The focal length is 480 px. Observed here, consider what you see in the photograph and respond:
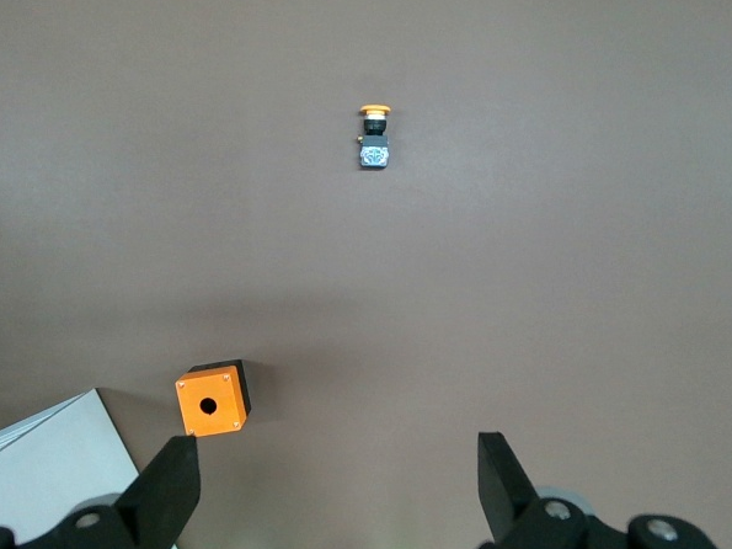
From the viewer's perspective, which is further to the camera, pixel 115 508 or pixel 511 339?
pixel 511 339

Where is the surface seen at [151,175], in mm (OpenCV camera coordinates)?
(-287, -133, 636)

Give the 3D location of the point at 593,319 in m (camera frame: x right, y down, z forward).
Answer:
(0.320, 0.063, 0.665)

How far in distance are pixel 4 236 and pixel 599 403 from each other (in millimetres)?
861

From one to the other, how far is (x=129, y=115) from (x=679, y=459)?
91.4cm

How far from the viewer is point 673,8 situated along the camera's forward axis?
61.4cm

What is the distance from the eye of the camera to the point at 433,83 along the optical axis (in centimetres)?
62.4

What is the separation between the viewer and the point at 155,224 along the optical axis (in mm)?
644

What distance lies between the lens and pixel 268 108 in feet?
2.054

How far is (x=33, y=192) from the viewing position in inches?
25.02

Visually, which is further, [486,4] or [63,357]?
[63,357]

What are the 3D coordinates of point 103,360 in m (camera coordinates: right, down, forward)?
(-0.366, 0.120, 0.665)

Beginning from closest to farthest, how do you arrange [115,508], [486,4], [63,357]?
[115,508], [486,4], [63,357]

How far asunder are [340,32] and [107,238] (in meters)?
0.415

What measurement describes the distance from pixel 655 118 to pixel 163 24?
2.181 feet

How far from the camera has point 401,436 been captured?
68.4 cm

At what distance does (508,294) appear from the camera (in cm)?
66.0

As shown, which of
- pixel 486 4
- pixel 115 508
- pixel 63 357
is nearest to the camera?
pixel 115 508

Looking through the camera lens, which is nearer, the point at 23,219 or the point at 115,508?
the point at 115,508

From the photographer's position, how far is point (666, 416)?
2.243 ft

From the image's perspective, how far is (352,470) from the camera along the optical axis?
27.16 inches

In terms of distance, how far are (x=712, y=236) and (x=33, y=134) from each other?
934 mm

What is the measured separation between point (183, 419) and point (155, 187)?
1.008ft
